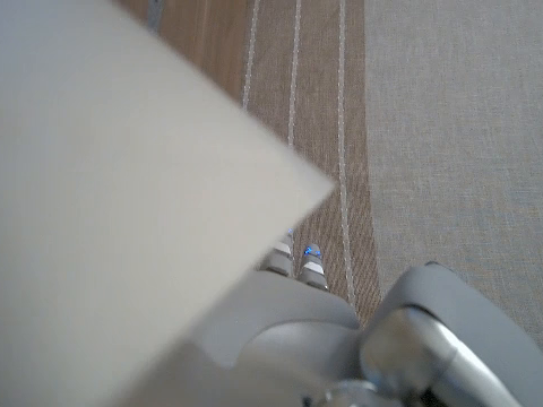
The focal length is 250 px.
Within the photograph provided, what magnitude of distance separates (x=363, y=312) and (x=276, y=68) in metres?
0.523

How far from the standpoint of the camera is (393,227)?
1.494 feet

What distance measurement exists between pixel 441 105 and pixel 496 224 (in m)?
0.243

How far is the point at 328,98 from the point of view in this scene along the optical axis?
556mm

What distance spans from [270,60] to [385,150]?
334mm

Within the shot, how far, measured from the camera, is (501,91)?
48.1cm

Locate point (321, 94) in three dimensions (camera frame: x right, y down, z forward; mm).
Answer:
(115, -224, 562)

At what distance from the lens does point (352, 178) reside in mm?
497

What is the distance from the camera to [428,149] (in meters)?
0.481

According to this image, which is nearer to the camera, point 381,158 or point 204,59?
point 204,59

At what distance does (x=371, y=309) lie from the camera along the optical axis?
0.426m

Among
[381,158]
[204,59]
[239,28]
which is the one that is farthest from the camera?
[239,28]

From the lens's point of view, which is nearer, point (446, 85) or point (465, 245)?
point (465, 245)

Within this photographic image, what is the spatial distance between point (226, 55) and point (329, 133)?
0.246 meters

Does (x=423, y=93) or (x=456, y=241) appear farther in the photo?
(x=423, y=93)

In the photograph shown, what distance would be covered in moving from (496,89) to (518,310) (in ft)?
1.315

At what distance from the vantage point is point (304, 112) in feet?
1.829

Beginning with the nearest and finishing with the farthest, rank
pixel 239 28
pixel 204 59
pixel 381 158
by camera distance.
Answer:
pixel 204 59, pixel 381 158, pixel 239 28

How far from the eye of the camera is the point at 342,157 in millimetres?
513

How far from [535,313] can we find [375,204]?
1.010 feet

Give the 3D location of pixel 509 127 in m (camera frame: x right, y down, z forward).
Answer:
(0.472, -0.140, 0.459)

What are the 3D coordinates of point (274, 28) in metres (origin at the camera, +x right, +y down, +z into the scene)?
(0.011, -0.394, 0.635)

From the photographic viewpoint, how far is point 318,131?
21.23 inches
